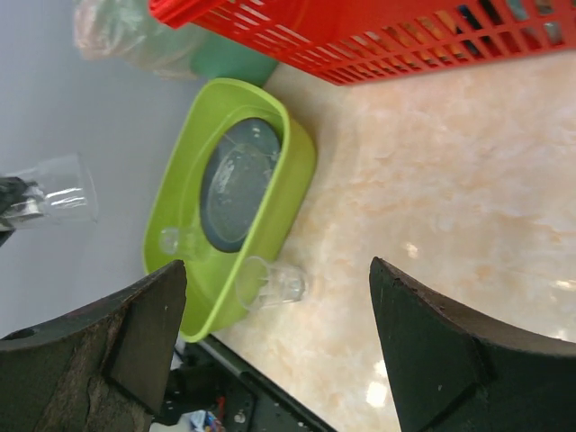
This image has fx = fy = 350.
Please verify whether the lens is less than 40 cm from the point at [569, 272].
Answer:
yes
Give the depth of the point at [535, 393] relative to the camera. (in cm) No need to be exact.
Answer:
approximately 5 cm
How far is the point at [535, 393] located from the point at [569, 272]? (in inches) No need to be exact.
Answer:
approximately 11 in
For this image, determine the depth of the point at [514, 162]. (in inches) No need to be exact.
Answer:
approximately 12 in
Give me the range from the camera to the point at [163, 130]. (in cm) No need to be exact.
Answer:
approximately 73 cm
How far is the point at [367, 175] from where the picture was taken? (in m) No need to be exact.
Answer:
approximately 0.41 m
